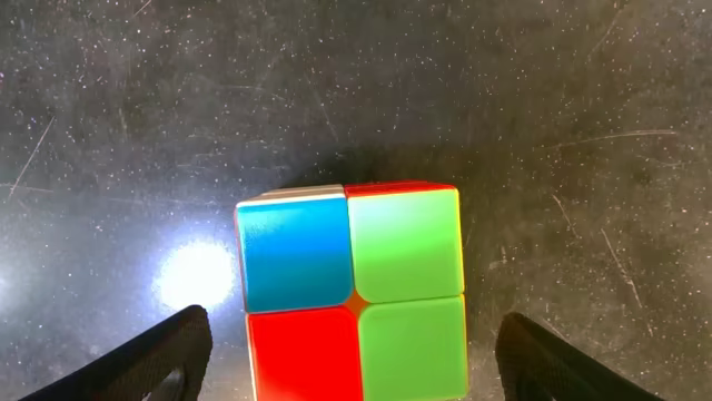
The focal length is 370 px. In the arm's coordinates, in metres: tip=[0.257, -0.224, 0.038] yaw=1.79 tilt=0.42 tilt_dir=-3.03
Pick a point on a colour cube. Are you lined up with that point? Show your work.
Colour cube: pixel (350, 295)
Spot straight below the gripper: (355, 315)
Offset right in the image ≈ -0.002 m
Offset up in the image ≈ 0.013 m
Image right, in the arm's axes = (cos(yaw), sin(yaw)) = (cos(1.79), sin(1.79)) = (-0.217, 0.976)
Image up, in the arm's axes = (-sin(yaw), cos(yaw)) = (-0.976, -0.217)
Move = offset right × image right + offset up × image up = -0.002 × (-0.217, 0.976) + 0.013 × (-0.976, -0.217) = (-0.012, -0.005) m
Goal = tip + move = (0.257, -0.224) + (-0.012, -0.005) = (0.245, -0.229) m
Distance to move = √((-0.012)² + (-0.005)²) = 0.013 m
Lined up (within 0.02 m)? 0.013 < 0.02, so yes
